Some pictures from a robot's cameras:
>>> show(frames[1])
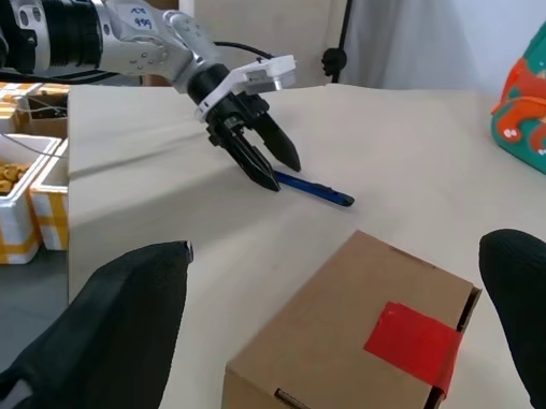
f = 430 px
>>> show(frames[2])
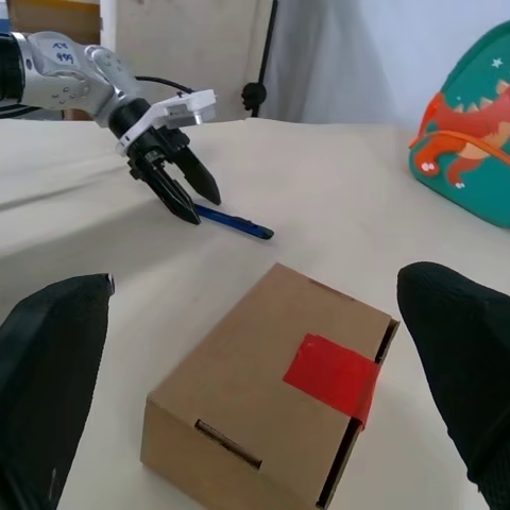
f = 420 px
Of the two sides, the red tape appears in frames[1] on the right.
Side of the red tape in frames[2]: right.
